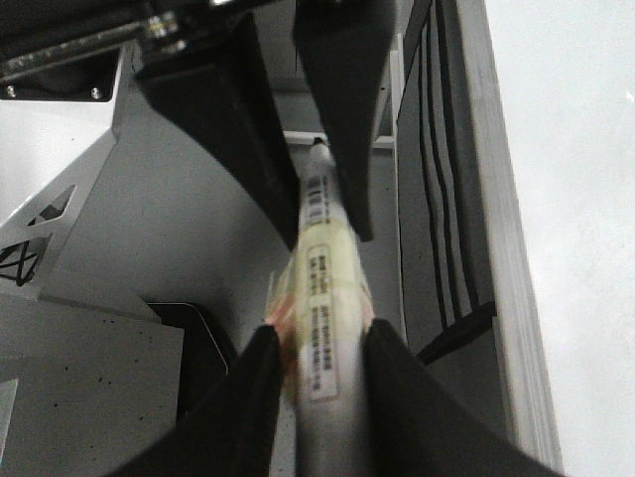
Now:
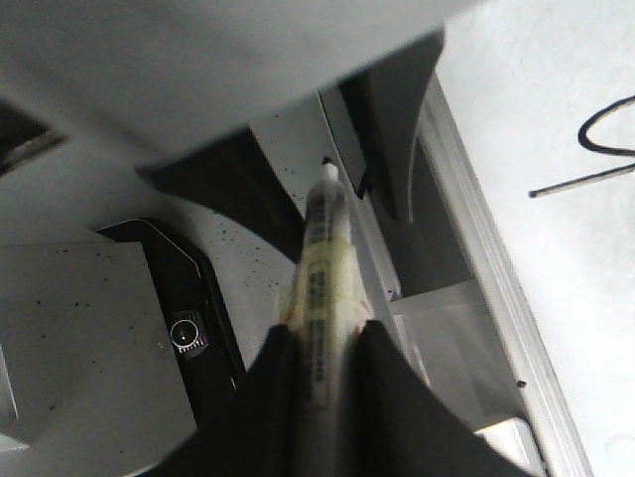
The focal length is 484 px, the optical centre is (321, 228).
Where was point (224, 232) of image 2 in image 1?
hidden
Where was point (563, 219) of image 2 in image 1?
out of view
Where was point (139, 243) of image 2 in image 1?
[182, 331]
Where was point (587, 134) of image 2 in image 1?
out of view
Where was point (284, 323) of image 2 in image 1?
on the gripper
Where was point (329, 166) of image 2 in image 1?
moved
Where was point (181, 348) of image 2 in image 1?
hidden
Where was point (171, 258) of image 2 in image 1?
[205, 354]
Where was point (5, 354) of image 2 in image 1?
[13, 414]
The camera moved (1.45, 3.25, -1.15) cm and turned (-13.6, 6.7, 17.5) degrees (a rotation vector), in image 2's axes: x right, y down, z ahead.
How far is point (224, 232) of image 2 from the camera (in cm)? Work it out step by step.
Same point in image 1: hidden, so can't triangulate
Depth by eye ~ 107.8 cm
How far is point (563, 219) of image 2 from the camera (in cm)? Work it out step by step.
Same point in image 1: out of view, so can't triangulate
Depth by eye ~ 23.7 cm
